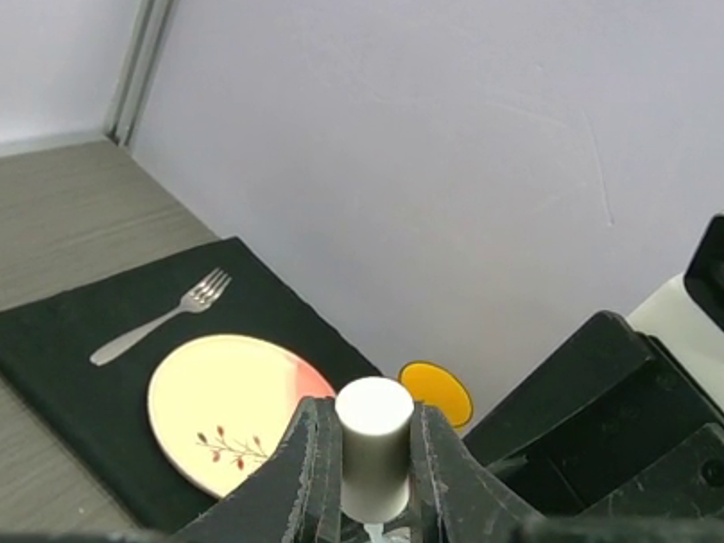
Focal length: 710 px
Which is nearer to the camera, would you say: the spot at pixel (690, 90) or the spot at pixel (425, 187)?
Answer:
the spot at pixel (690, 90)
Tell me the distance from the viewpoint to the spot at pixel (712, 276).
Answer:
approximately 21.3 cm
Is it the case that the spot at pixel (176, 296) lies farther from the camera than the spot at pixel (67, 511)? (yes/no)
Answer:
yes
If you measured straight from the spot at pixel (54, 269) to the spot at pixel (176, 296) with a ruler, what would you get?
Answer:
approximately 12.4 cm
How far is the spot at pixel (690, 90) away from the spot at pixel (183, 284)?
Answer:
approximately 54.8 cm
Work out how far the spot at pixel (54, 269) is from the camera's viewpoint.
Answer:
approximately 73.7 cm
